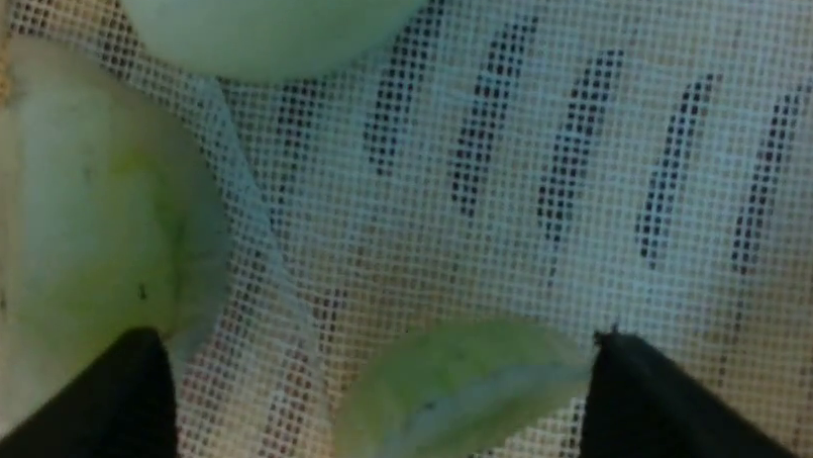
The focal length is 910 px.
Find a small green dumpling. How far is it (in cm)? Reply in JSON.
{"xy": [451, 395], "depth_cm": 12.2}
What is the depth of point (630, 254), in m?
0.137
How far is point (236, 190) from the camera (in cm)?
13.4
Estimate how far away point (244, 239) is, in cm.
13.3
